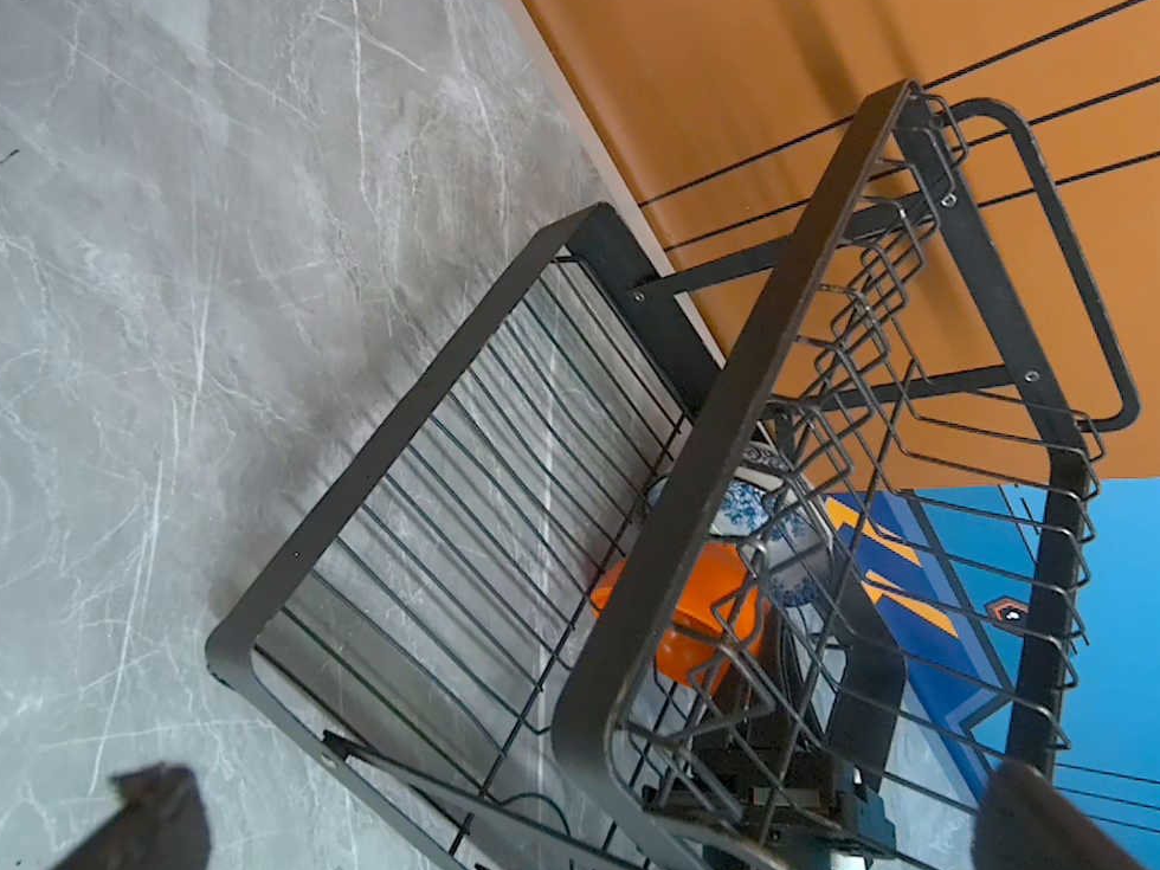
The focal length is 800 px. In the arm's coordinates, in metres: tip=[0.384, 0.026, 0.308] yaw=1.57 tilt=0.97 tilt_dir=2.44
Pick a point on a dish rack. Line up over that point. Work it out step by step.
Dish rack: pixel (582, 759)
Where the gripper would land: (50, 636)
Gap right in the picture ≈ 0.052 m
Gap up in the picture ≈ -0.012 m
Picture right, in the arm's axes = (cos(yaw), sin(yaw)) = (cos(1.57), sin(1.57)) = (0.001, 1.000)
Picture up, in the arm's axes = (-sin(yaw), cos(yaw)) = (-1.000, 0.001)
Move = gap right × picture right + gap up × picture up = 0.052 × (0.001, 1.000) + (-0.012) × (-1.000, 0.001) = (0.012, 0.052) m
Target = tip + move = (0.384, 0.026) + (0.012, 0.052) = (0.396, 0.078) m
Distance to move = √(0.012² + 0.052²) = 0.053 m
Already lined up (within 0.02 m)? 0.053 ≥ 0.02, so no
